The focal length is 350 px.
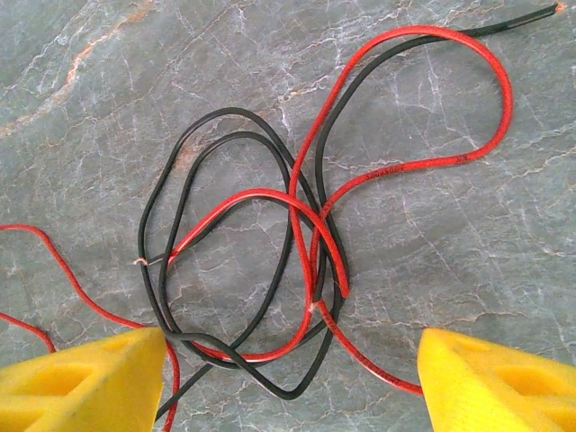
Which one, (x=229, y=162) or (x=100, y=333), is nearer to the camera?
(x=229, y=162)

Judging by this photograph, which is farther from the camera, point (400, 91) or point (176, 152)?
point (176, 152)

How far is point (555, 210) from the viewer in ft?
0.435

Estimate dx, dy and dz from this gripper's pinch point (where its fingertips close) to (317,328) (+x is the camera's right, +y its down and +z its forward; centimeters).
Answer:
(1.1, 1.6, 6.4)

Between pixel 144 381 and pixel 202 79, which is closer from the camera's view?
pixel 144 381

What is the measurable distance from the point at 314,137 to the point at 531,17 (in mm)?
99

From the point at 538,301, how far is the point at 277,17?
17.5cm

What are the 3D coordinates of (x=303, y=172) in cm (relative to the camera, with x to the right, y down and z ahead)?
(0.6, -2.0, 17.0)

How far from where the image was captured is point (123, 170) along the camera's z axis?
0.211m

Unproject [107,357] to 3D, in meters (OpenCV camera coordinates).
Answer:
(-0.039, 0.030, 0.073)

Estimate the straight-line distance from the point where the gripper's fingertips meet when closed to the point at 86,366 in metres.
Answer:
0.048

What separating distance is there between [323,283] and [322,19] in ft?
0.418

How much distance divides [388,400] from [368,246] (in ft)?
0.217

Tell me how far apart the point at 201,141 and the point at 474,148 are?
134 mm

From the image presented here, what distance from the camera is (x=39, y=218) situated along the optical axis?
235 mm

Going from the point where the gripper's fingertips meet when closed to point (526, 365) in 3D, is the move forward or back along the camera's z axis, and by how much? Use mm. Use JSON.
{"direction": "back", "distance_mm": 23}

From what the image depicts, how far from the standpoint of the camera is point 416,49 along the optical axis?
0.155 metres

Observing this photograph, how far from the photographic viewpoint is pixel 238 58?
0.614 feet

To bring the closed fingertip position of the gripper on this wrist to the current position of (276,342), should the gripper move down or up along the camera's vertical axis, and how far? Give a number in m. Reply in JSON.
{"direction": "down", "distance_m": 0.027}

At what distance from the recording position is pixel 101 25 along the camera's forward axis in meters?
0.226

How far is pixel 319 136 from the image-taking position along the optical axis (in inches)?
6.59

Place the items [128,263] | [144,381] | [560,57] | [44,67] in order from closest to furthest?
[144,381] → [560,57] → [128,263] → [44,67]

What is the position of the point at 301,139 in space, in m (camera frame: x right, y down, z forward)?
(0.005, -0.036, 0.171)

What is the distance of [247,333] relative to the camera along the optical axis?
0.172 metres

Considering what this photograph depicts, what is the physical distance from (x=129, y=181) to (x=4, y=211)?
115 mm

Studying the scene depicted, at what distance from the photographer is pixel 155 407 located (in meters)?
0.087

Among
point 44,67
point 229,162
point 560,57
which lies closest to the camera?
point 560,57
